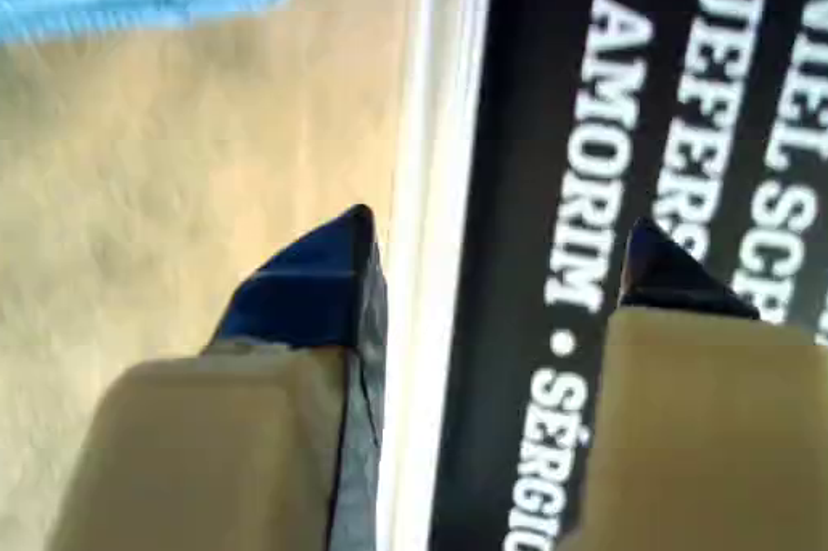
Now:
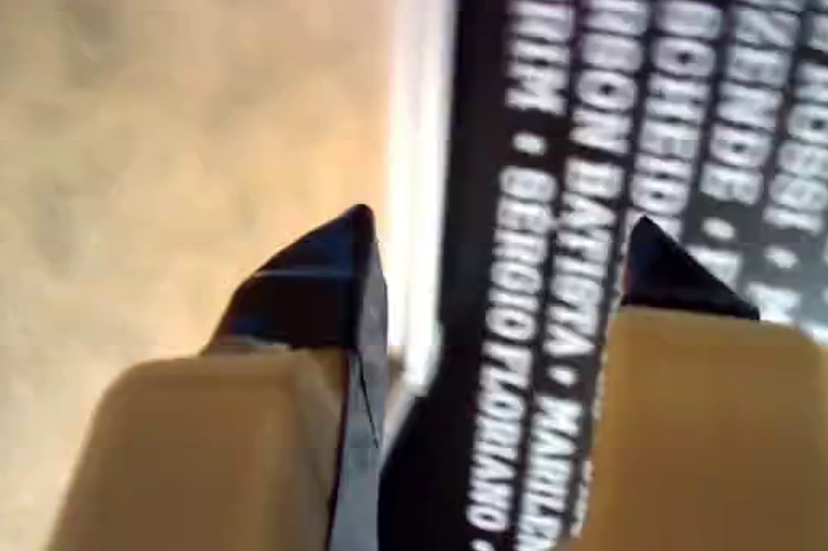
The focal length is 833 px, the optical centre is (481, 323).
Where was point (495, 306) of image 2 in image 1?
[509, 529]
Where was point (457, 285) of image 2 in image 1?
[461, 503]
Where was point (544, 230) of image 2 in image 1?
[573, 445]
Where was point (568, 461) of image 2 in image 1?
out of view
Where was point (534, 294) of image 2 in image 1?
[559, 519]
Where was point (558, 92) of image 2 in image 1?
[597, 284]
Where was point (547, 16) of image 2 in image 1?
[586, 193]
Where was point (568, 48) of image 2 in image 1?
[612, 232]
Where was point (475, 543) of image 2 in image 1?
out of view
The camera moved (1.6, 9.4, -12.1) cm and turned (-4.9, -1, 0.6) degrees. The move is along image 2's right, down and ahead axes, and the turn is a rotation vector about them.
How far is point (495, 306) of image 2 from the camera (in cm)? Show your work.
In image 1: (509, 529)
Lens distortion: small
Without the rotation = (509, 529) rotated by (4.9, 1, -0.6) degrees = (525, 455)
Parallax in y = 455 - 306 = 149 px
Pixels from centre = 455 - 323 = 132 px
Depth = (focal length * move down - pixels from centre * move ahead) / parallax = (833 * 9.4 - 132 * (-12.1)) / 149 = (7830.2 - (-1597.2)) / 149 = 9427.4 / 149 = 63.3 cm
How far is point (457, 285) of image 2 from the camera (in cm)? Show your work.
In image 1: (461, 503)
Lens distortion: small
Without the rotation = (461, 503) rotated by (4.9, 1, -0.6) degrees = (477, 430)
Parallax in y = 430 - 285 = 145 px
Pixels from centre = 430 - 323 = 107 px
Depth = (focal length * move down - pixels from centre * move ahead) / parallax = (833 * 9.4 - 107 * (-12.1)) / 145 = (7830.2 - (-1294.7)) / 145 = 9124.9 / 145 = 62.9 cm
